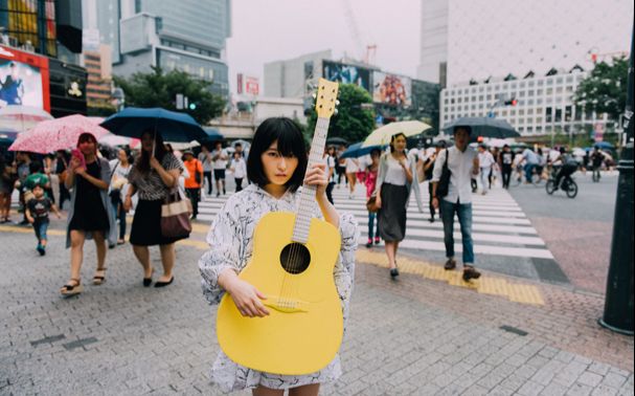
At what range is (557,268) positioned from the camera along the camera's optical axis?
6418mm

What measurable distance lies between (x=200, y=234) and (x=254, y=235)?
746cm

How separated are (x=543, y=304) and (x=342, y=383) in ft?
9.40

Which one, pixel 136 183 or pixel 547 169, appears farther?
pixel 547 169

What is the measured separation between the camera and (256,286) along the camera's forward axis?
1.58 m

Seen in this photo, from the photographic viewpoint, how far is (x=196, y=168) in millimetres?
10070

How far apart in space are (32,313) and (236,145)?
12252 mm

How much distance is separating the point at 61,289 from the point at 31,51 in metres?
24.3

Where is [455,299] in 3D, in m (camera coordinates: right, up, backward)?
(1.55, -1.13, -4.83)

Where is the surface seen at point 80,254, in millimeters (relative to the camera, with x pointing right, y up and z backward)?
(-2711, -639, -4922)

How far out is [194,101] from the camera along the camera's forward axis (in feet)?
143

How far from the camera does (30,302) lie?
181 inches

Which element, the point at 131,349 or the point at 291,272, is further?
the point at 131,349

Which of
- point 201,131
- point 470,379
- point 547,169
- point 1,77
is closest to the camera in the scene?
point 470,379

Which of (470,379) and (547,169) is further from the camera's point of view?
(547,169)

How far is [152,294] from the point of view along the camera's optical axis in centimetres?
488

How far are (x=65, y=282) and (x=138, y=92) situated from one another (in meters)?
39.9

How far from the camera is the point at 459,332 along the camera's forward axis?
390cm

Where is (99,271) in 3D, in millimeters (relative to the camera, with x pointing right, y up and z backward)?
(-2669, -905, -5289)

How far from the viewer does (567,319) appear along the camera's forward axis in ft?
14.1

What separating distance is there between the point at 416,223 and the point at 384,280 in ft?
16.7

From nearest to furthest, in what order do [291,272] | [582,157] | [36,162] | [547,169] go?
[291,272], [36,162], [547,169], [582,157]

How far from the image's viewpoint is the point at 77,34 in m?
2.57
